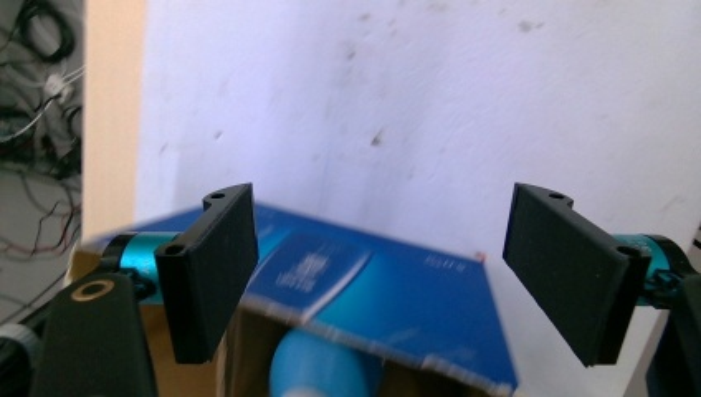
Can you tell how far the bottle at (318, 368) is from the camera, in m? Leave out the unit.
0.175

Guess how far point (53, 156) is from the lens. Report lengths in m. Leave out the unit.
1.206

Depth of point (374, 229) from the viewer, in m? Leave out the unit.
0.330

